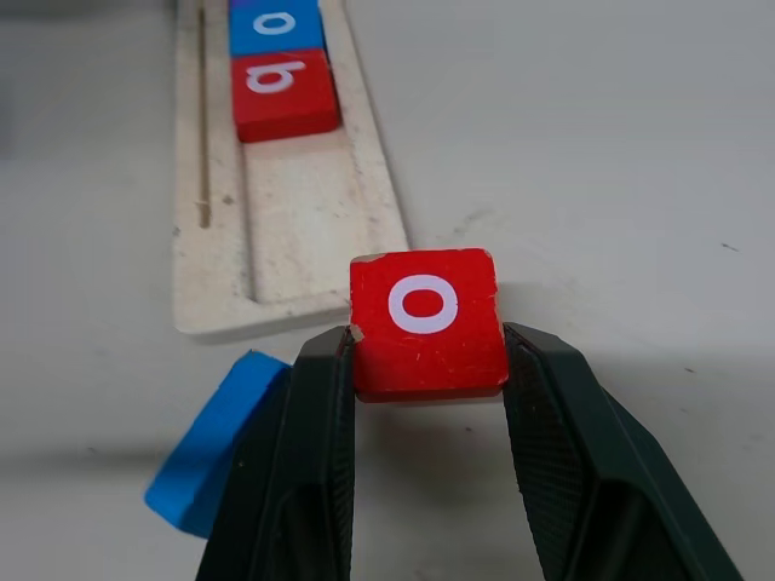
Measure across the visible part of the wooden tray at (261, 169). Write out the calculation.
Real size ≈ 6.4 cm
Edges: (177, 169), (386, 169)
Size in pixels = 386 − 177 = 209 px
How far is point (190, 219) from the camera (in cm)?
13.6
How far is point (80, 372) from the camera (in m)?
0.116
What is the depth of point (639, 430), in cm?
6.5
